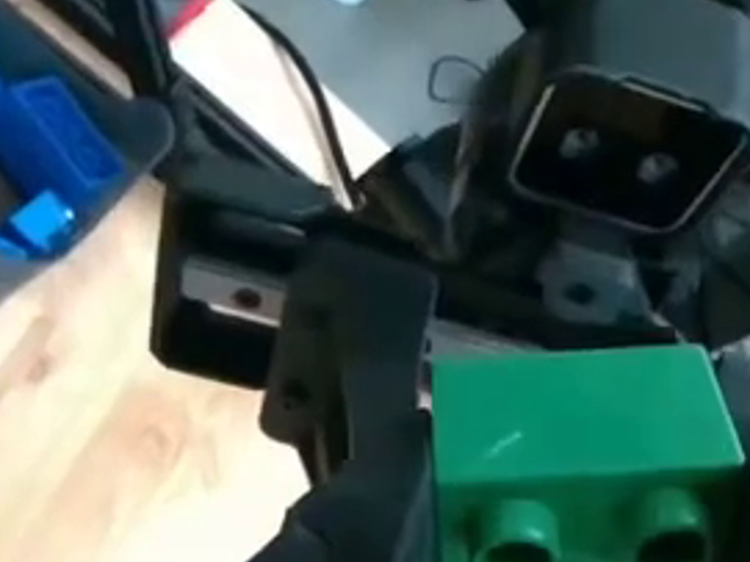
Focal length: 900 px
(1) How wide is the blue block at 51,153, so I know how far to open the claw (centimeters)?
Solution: 7.1 cm.
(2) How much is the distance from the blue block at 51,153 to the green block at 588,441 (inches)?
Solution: 18.2 in.
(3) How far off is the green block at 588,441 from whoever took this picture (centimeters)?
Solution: 9.2 cm.
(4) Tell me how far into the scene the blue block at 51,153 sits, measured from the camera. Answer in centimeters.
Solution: 47.0 cm.
